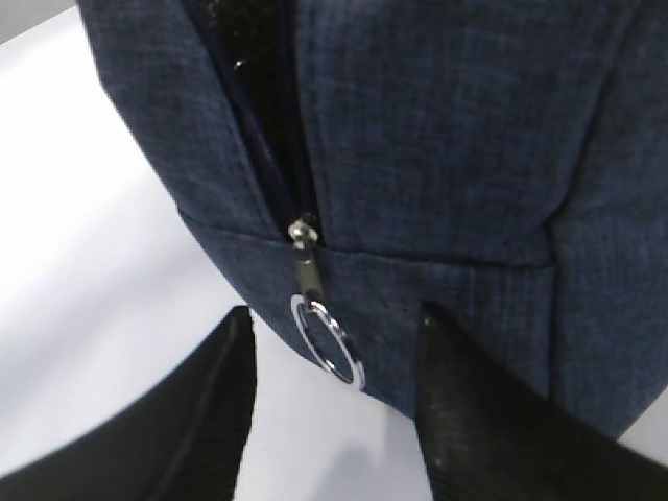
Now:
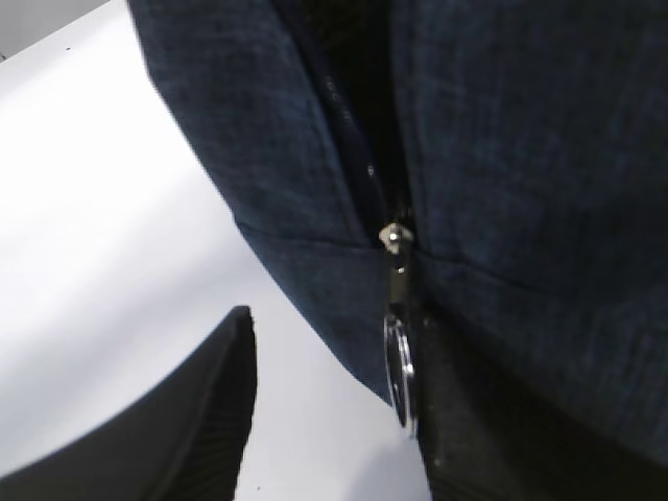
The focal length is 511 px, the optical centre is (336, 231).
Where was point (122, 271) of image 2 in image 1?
[49, 293]
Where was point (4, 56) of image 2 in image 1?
out of view
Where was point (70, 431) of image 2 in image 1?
[0, 451]
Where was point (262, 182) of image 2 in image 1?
[188, 179]
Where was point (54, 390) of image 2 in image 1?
out of view
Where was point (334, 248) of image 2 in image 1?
[256, 238]
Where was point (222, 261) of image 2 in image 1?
[154, 276]
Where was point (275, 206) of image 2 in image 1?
[201, 201]
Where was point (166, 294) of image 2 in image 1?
[96, 311]
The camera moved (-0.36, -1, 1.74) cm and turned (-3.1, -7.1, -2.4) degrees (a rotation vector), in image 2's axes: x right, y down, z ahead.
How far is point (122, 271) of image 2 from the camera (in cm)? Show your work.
Match in image 1: (49, 293)
Lens distortion: small
With the camera's turn undone = (49, 293) rotated by (3.1, 7.1, 2.4) degrees = (127, 252)
Shift in y = 252 − 271 = -19 px
Pixels from centre = 252 − 231 = 21 px
Depth = (focal length × move down − pixels from centre × move ahead) / shift = (511 × (-1) − 21 × 1.74) / (-19) = (-511 − 36.54) / (-19) = -547.54 / (-19) = 28.8 cm
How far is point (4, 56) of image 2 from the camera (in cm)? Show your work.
Match in image 1: out of view, so can't triangulate
Depth by eye ≈ 64.3 cm
